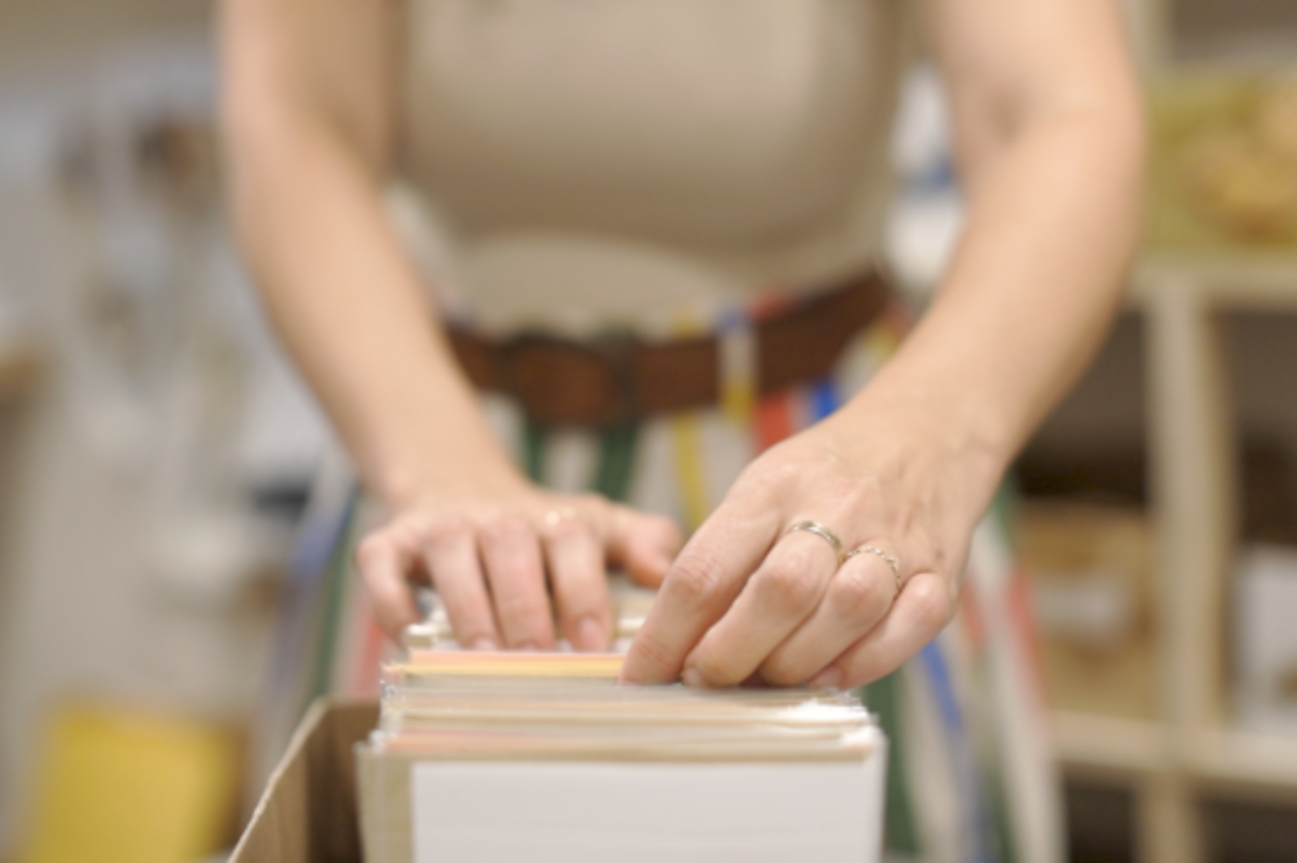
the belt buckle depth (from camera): 41.7 inches
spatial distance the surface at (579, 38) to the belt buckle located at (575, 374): 7.1 inches
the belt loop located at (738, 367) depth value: 41.4 inches
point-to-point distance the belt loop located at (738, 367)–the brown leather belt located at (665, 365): 1.5 inches
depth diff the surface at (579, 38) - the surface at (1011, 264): 8.1 inches
